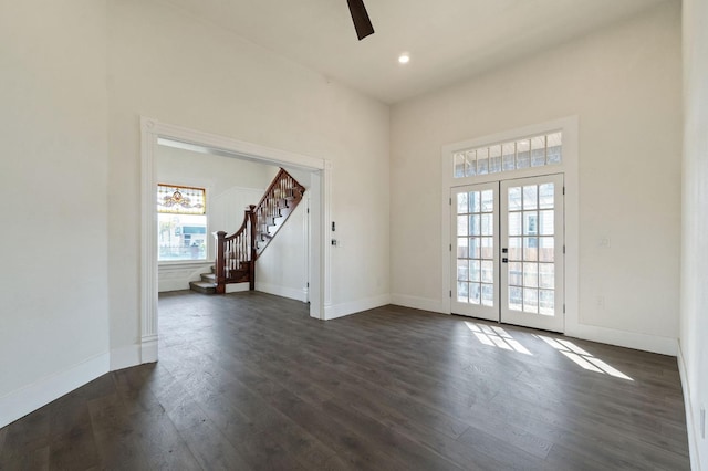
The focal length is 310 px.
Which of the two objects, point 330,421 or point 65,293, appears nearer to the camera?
point 330,421

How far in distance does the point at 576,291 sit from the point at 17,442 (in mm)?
5142

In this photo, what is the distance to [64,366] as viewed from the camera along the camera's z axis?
97.5 inches

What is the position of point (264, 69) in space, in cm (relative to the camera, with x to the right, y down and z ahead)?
(-115, -214, 404)

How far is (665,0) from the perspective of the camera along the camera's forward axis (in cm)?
324

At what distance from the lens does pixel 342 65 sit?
14.6ft

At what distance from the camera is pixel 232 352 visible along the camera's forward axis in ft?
11.0

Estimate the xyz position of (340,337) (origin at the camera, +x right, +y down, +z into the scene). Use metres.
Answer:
(-0.17, 1.26, 3.86)

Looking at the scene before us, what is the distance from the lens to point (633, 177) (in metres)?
3.45

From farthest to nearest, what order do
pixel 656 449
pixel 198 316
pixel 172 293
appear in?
pixel 172 293 → pixel 198 316 → pixel 656 449

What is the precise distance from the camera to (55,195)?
2449 mm

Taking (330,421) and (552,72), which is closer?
(330,421)

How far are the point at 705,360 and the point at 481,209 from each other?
3.46 metres

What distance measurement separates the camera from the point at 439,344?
3604 mm

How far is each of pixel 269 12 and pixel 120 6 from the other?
4.55 feet

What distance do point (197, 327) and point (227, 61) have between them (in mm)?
3425

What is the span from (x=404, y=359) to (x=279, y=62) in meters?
4.01

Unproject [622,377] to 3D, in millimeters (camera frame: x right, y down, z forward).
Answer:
(2333, 1236, 2727)

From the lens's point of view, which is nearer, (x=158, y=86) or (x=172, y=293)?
(x=158, y=86)

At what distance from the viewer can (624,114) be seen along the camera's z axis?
3.51 meters

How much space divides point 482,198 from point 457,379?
2859 millimetres

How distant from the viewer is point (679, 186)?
318 cm

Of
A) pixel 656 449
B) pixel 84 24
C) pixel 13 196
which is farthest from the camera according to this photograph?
pixel 84 24
